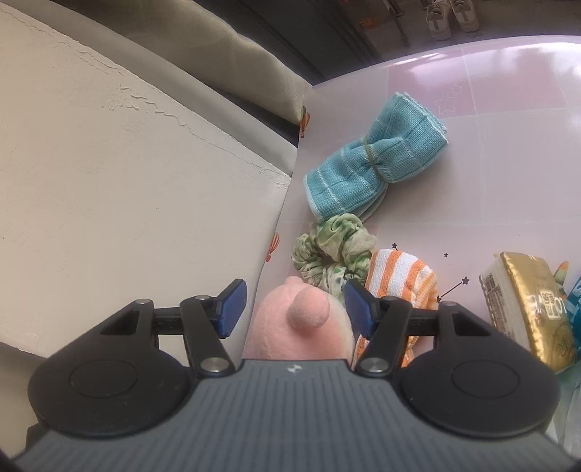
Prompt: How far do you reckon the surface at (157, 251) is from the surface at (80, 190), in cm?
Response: about 9.6 cm

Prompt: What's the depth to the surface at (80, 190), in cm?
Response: about 18.1 cm

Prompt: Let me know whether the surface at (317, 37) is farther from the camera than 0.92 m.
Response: no

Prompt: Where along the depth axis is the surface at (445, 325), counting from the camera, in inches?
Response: about 2.7 in

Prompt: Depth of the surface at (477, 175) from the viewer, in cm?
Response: about 18.3 cm

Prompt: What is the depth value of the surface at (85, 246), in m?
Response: about 0.187 m

